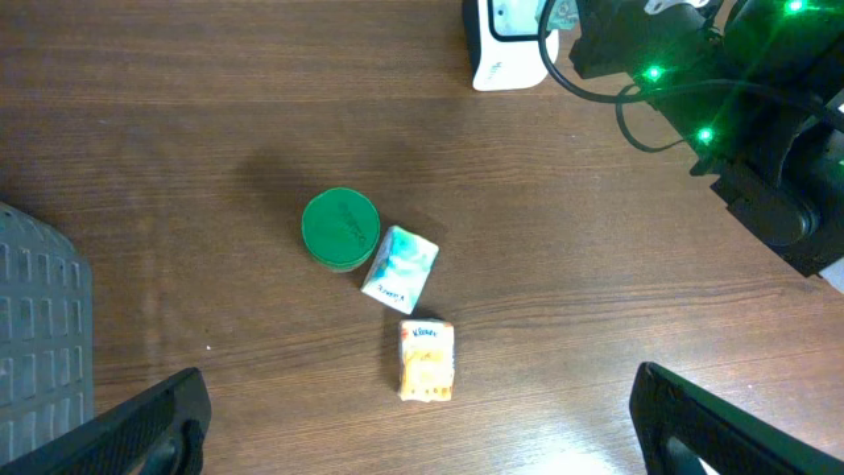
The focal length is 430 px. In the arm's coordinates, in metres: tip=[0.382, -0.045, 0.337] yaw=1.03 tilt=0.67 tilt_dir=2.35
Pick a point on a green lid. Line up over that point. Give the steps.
Green lid: at (340, 224)
Where the gripper would land: (356, 336)
Offset right in the picture: about -0.019 m
Offset up in the picture: about 0.094 m
Picture right, in the arm's axes = (cos(yaw), sin(yaw)) = (cos(1.03), sin(1.03)) = (0.515, 0.857)
Picture up, in the arm's axes = (-sin(yaw), cos(yaw)) = (-0.857, 0.515)
Move = offset right * picture right + offset up * picture up = -0.019 * (0.515, 0.857) + 0.094 * (-0.857, 0.515) = (-0.090, 0.032) m
New position = tip + move = (0.382, -0.045) + (-0.090, 0.032) = (0.292, -0.013) m
Length of the move = sqrt((-0.090)^2 + 0.032^2) = 0.096 m
Lined up to begin with (within 0.02 m)? 0.096 >= 0.02, so no
